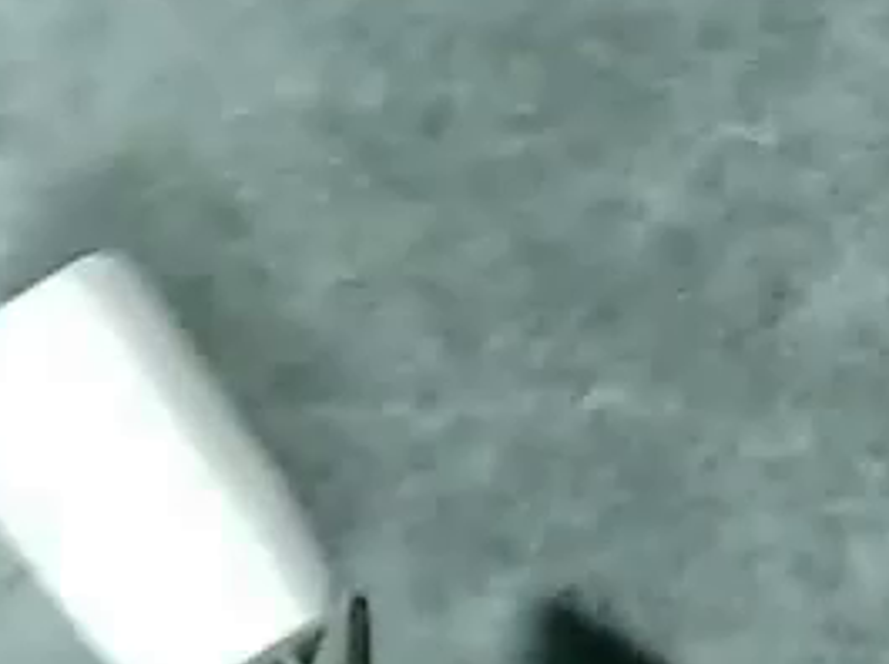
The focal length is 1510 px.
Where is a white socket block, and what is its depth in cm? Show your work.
Pixel: (68, 407)
Opposite edges: (25, 555), (233, 413)
Size in pixels = sqrt((233 - 25)^2 + (555 - 413)^2) = 252 px
True size: about 2.7 cm
Depth = focal length * true size / size in pixels = 1510 * 2.7 / 252 = 16.2 cm
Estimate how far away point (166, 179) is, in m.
0.177
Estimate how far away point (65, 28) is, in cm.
17.5
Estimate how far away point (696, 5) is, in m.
0.180
